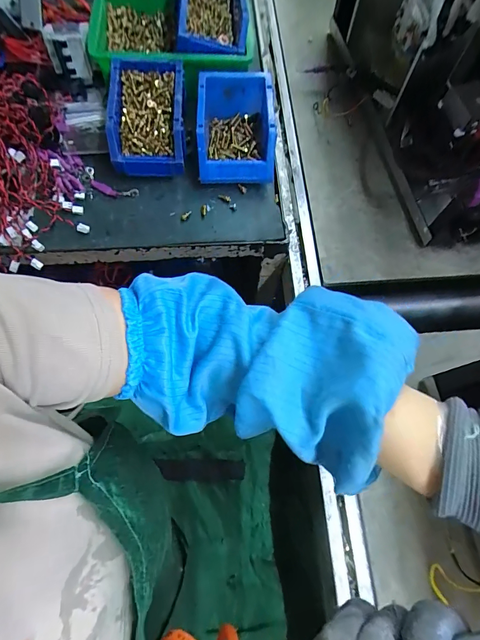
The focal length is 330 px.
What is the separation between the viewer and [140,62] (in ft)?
1.599

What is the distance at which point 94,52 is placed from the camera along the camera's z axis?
50.5 centimetres

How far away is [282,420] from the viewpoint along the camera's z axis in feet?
0.675

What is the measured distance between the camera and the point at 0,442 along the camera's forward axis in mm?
164

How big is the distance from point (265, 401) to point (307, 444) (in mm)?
36

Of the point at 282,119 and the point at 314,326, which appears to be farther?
the point at 282,119

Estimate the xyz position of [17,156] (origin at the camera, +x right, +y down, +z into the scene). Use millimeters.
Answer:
(-333, -245, 501)

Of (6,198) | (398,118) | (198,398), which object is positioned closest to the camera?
(198,398)

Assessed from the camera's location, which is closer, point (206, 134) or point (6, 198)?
point (6, 198)

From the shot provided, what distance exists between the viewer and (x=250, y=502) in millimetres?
517

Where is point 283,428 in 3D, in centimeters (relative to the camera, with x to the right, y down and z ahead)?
(2.7, 6.7, 20.5)

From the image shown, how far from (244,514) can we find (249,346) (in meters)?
0.396

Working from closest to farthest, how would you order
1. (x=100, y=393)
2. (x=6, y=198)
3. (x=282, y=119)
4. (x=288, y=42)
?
(x=100, y=393), (x=6, y=198), (x=282, y=119), (x=288, y=42)

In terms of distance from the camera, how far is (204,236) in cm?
48.0

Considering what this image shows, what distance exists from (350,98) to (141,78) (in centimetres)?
35.7

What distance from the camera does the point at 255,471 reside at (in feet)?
1.745

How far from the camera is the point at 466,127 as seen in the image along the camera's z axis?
0.440 metres

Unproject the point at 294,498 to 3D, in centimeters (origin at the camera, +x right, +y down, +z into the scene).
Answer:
(8.8, 28.6, 53.8)

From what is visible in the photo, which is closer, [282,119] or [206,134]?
[206,134]

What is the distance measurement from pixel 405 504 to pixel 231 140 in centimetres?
56.7

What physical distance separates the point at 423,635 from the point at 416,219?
491mm

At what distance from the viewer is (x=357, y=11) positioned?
59.2cm

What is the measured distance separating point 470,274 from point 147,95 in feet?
1.804
